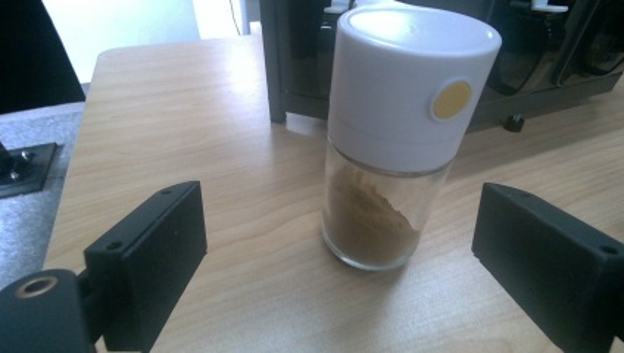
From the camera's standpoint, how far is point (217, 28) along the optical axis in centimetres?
245.7

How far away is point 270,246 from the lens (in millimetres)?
198

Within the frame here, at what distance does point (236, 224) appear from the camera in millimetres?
211

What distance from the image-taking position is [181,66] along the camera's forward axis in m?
0.414

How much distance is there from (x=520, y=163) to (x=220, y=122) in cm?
26.8

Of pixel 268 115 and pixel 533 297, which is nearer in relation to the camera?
pixel 533 297

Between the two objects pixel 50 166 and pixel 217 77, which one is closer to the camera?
pixel 217 77

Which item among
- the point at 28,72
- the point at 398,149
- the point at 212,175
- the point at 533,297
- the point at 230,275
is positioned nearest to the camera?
the point at 533,297

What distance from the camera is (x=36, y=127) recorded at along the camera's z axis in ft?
4.889

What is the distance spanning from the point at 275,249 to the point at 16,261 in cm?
115.9

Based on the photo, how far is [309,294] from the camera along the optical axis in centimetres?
17.5

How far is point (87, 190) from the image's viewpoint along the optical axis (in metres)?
0.232

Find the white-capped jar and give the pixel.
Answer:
(401, 125)

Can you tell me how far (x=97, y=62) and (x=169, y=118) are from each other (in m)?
0.206

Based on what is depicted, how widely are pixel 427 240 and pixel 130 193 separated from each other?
210 millimetres

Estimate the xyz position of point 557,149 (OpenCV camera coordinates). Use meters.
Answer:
(0.213, -0.024, 0.276)

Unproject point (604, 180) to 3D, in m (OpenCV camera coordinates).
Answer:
(0.225, 0.003, 0.244)

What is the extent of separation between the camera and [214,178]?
247 mm
